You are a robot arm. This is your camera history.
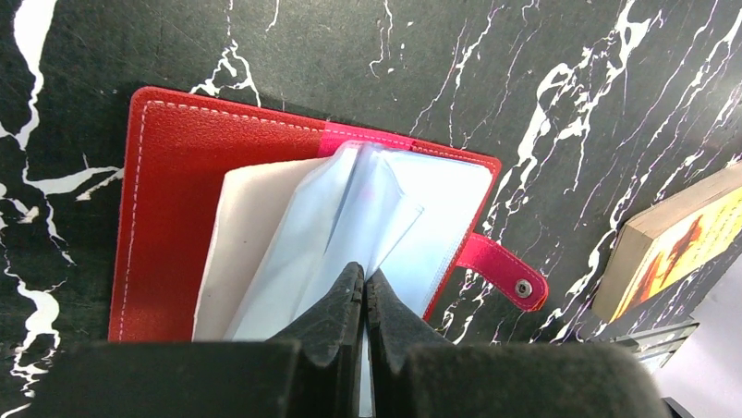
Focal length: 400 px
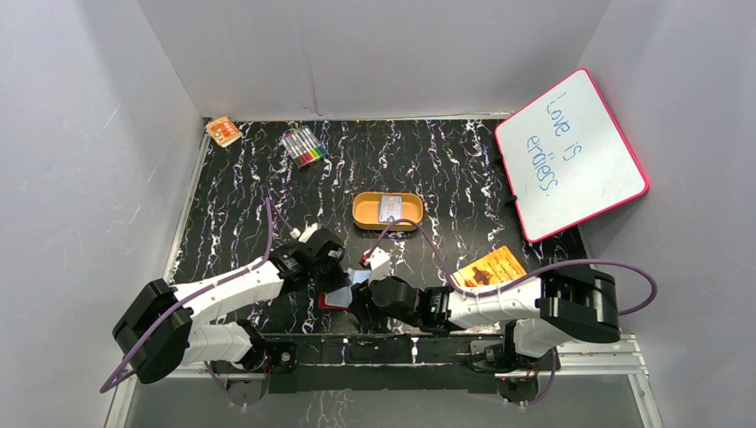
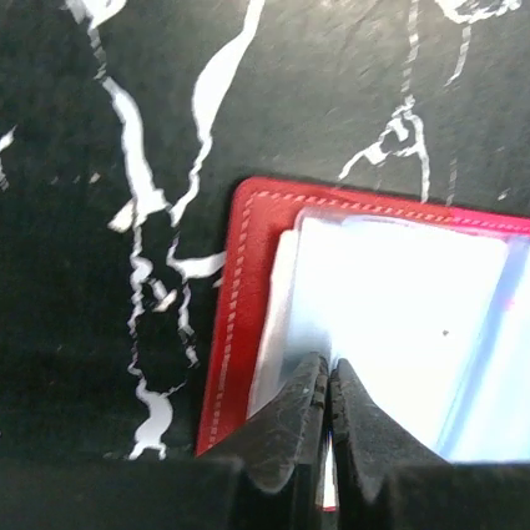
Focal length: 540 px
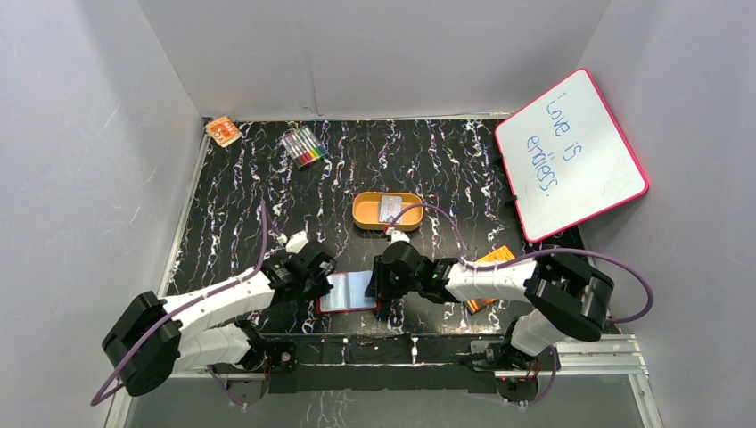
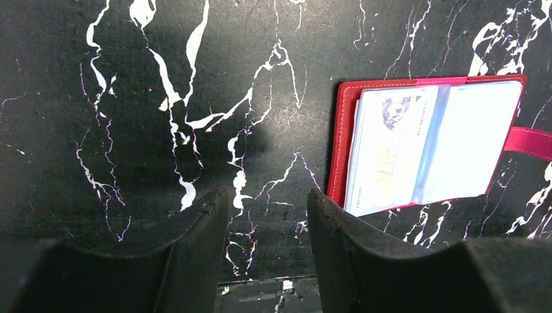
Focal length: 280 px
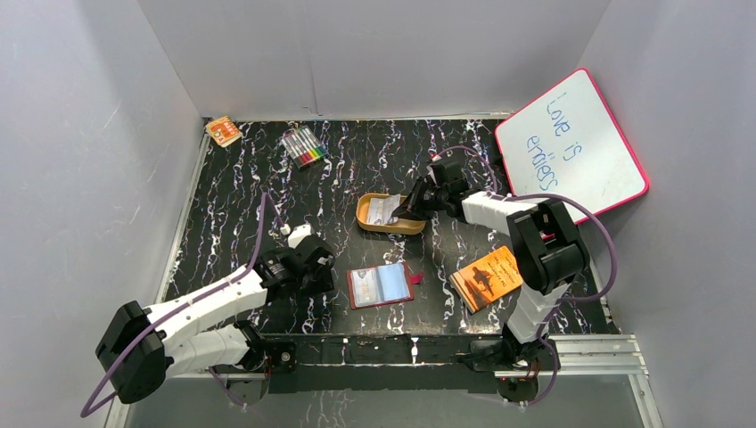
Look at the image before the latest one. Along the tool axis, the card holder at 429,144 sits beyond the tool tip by two inches.
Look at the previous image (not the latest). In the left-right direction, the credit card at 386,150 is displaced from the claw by three inches right.
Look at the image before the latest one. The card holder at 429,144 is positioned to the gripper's right.
